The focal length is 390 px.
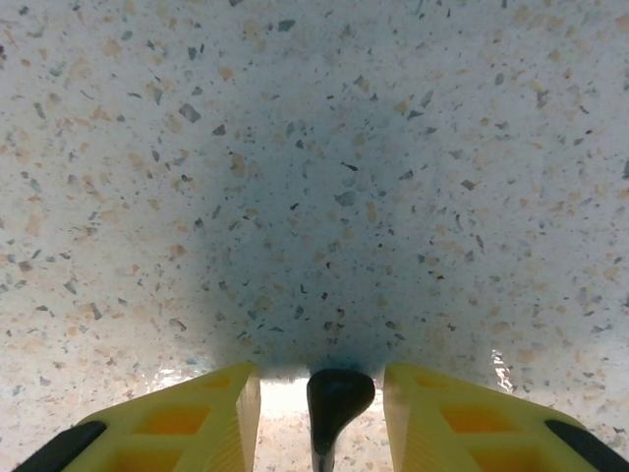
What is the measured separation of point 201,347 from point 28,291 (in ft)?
0.155

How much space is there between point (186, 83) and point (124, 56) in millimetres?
15

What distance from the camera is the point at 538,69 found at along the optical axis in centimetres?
8.0

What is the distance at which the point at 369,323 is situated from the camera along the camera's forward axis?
0.094 m

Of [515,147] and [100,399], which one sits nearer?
[515,147]

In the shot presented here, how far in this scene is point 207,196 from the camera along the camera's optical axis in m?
0.090

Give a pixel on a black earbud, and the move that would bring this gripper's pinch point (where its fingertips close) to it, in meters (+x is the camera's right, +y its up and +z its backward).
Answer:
[341, 393], offset (0.005, -0.001, 0.003)

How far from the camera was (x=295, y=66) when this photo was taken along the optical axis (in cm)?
8.3

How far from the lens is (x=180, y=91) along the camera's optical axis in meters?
0.085

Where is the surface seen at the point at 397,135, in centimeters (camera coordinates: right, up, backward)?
(1.8, 2.3, -8.4)

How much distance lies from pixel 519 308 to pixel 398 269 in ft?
0.100

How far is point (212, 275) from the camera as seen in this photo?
9.4 centimetres

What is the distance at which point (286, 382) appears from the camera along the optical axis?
99 mm

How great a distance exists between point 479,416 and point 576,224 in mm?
49

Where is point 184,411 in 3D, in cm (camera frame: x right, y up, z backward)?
(-2.4, -3.2, -7.1)

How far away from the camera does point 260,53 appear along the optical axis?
83mm
